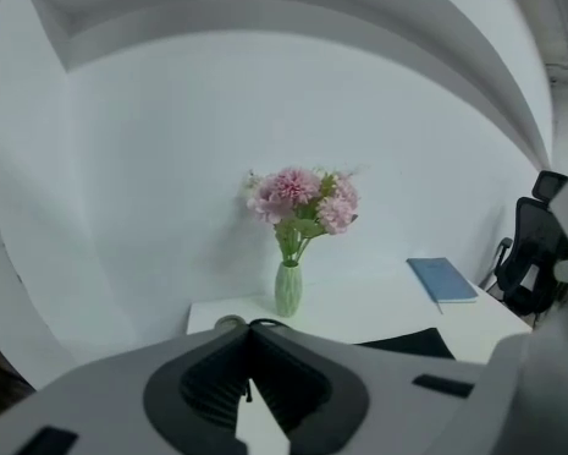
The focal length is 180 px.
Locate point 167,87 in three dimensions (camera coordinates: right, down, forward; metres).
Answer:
(-0.186, -0.246, 0.233)

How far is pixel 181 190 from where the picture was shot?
29.8 centimetres

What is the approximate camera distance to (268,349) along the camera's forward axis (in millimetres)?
84

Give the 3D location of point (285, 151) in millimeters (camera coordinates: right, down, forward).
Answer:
(5, -144, 339)

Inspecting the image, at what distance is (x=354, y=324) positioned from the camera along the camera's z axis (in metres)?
0.357

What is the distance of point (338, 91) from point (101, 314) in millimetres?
700

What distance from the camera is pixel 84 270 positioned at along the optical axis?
24.6 cm

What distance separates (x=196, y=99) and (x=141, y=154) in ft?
0.452

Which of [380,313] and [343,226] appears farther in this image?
[380,313]

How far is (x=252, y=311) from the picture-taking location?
378mm

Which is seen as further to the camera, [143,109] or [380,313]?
[380,313]

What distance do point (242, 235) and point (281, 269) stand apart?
106mm

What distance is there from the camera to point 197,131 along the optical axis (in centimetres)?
27.6

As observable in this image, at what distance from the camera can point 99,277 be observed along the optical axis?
278 millimetres

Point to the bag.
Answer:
[412, 344]

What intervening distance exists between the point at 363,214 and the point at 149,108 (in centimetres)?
50.0

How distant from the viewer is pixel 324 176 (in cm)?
23.6

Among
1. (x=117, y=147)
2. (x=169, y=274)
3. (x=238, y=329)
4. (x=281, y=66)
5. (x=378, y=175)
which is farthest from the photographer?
(x=378, y=175)
